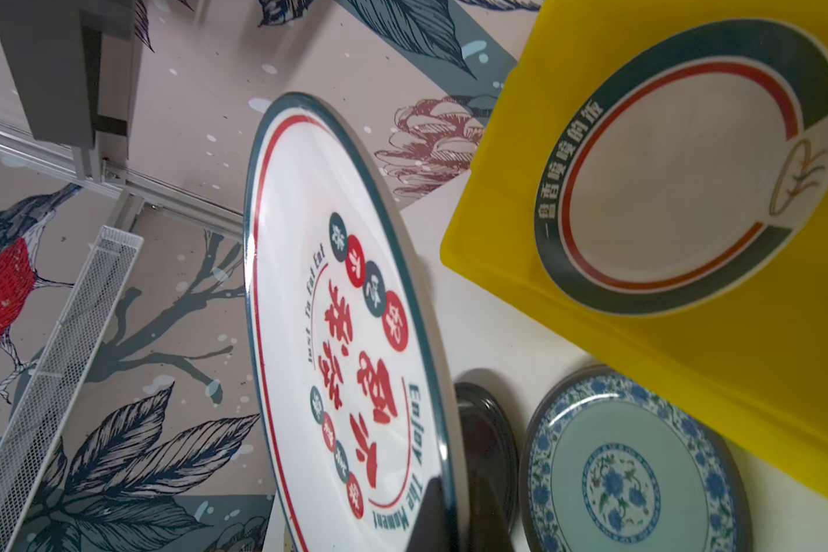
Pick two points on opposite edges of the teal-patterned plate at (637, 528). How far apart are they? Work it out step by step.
True size ≈ 14.6 cm
Edge pixels: (521, 497), (744, 497)
Size in pixels = 744 − 521 = 223 px
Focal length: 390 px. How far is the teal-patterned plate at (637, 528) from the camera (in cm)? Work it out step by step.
Distance = focal length × true size / size in pixels = 390 × 14.6 / 223 = 25.5 cm
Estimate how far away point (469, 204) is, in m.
0.342
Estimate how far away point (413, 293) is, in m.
0.081
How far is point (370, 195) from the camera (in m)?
0.091
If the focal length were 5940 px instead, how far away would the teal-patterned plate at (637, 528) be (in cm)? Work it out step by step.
Distance = focal length × true size / size in pixels = 5940 × 14.6 / 223 = 388.9 cm
